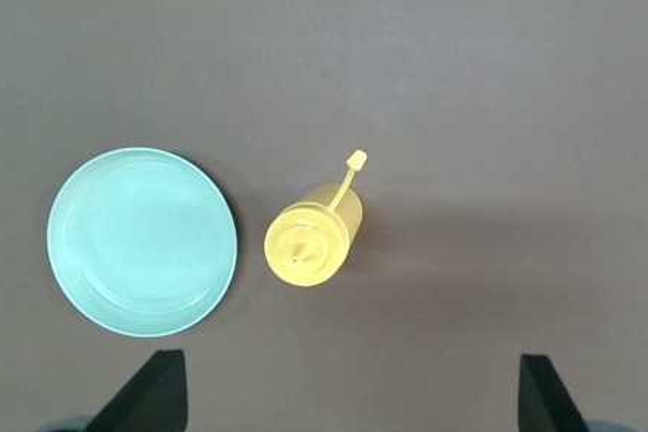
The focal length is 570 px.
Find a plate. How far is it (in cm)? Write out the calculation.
Location: (142, 240)
Endpoints: (47, 242), (236, 242)
Apparent span = 236 − 47 = 189 px
True span ≈ 19.5 cm
Distance = focal length × true span ÷ apparent span = 570 × 19.5 ÷ 189 = 58.8 cm
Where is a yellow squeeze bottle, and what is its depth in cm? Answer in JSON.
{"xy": [308, 239], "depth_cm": 42.5}
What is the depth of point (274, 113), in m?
0.590
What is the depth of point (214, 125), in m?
0.592
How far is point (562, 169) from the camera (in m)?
0.586
